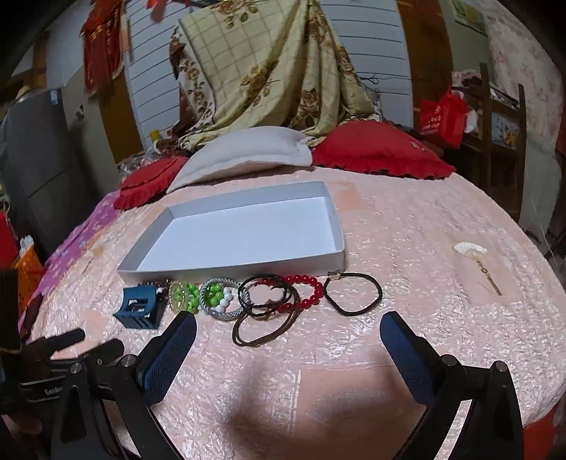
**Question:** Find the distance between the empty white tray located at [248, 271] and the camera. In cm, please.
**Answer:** 24.2 cm.

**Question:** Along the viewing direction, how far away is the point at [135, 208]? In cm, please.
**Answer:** 57.5 cm.

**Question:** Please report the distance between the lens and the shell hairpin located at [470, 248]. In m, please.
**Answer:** 0.228 m.

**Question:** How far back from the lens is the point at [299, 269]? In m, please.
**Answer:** 0.240 m.

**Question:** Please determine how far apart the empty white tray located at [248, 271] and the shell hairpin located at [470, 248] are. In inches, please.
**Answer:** 12.1 in.

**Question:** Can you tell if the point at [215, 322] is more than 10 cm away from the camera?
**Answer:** Yes.

